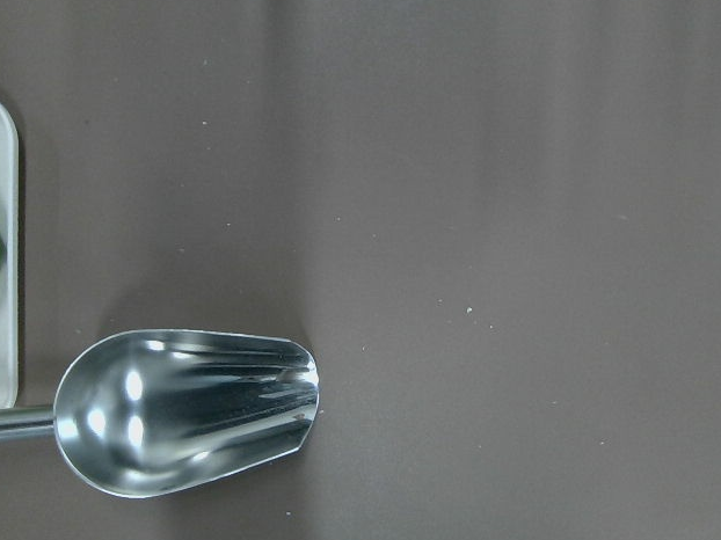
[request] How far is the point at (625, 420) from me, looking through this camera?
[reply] ~13.4 in
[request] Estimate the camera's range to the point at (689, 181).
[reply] ~12.9 in
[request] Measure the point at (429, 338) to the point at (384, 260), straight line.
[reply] ~2.3 in
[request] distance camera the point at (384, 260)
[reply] ~13.2 in
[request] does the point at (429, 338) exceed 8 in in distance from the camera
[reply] Yes
